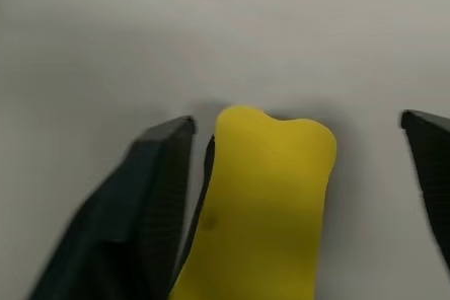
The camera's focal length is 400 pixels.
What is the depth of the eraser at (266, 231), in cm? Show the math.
Actual size ≈ 3.4 cm
Opposite edges: (199, 218), (319, 242)
Apparent size = √((319 − 199)² + (242 − 218)²) = 122 px
Distance = focal length × actual size / apparent size = 400 × 3.4 / 122 = 11.1 cm
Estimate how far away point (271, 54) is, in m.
0.15
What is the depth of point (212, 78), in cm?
14.6
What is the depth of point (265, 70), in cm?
15.0
